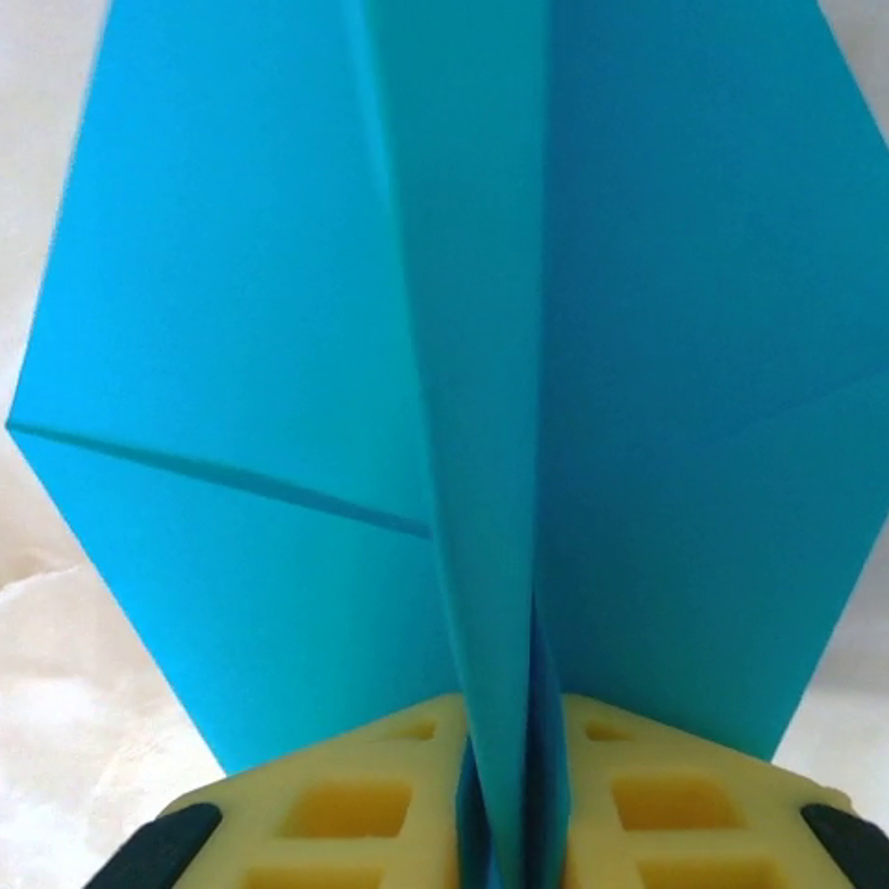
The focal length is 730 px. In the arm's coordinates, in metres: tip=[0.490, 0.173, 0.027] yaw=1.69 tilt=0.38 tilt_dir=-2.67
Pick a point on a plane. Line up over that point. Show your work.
Plane: pixel (712, 371)
Going straight down, the gripper lands at: (512, 727)
Gap right in the picture ~ 0.024 m
Gap up in the picture ~ 0.044 m
Picture right, in the arm's axes = (cos(yaw), sin(yaw)) = (cos(1.69), sin(1.69)) = (-0.119, 0.993)
Picture up, in the arm's axes = (-sin(yaw), cos(yaw)) = (-0.993, -0.119)
Move = gap right * picture right + gap up * picture up = 0.024 * (-0.119, 0.993) + 0.044 * (-0.993, -0.119) = (-0.047, 0.019) m
New position = tip + move = (0.490, 0.173) + (-0.047, 0.019) = (0.443, 0.192) m
Distance to move = sqrt((-0.047)**2 + 0.019**2) = 0.051 m
Already lined up (within 0.02 m)? 0.051 >= 0.02, so no
